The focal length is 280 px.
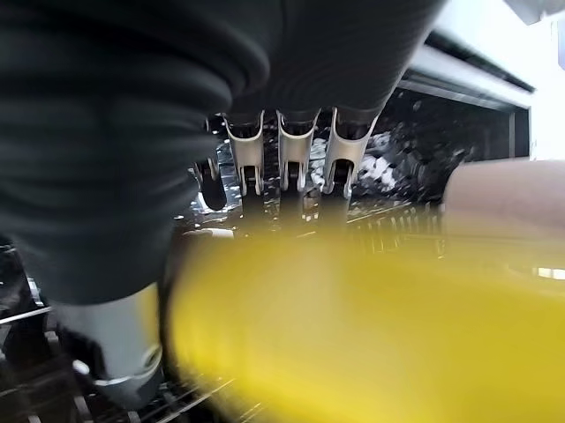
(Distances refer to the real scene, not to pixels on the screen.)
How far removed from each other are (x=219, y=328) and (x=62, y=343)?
1.69 inches

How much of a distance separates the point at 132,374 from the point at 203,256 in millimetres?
40

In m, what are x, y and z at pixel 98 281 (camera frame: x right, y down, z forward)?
(-0.040, 0.013, 0.066)

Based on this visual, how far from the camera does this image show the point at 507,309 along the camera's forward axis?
6.3 centimetres

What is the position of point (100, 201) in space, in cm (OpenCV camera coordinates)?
(-3.1, -0.5, 5.1)

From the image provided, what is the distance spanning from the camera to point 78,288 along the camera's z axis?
0.216ft

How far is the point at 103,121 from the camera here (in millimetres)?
43

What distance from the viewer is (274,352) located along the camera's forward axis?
0.080 meters

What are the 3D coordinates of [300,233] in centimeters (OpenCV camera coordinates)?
(0.9, 0.2, 8.4)

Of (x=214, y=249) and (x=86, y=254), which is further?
(x=214, y=249)

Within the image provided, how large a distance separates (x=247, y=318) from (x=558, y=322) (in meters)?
0.073

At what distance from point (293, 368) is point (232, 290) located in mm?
28

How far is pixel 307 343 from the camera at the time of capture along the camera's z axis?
7.7 cm

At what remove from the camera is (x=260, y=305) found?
8.3 centimetres

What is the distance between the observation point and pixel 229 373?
8.5cm

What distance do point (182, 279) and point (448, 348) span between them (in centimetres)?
7.6

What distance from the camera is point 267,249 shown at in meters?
0.085

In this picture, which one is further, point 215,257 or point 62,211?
point 215,257

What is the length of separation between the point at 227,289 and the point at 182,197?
35 mm

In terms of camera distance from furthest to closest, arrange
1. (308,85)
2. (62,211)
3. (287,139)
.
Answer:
(287,139), (308,85), (62,211)

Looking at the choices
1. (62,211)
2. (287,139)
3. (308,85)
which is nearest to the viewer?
(62,211)

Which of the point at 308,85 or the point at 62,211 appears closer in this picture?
the point at 62,211

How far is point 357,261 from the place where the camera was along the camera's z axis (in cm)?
7.8
